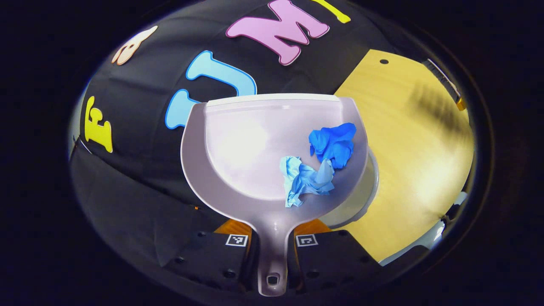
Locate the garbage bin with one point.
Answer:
(365,191)

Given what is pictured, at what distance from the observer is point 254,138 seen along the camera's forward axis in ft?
0.488

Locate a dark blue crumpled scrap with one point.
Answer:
[334,142]

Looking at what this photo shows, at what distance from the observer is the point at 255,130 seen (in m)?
0.149

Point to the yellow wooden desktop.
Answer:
(416, 161)

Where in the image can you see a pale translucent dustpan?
(237, 153)
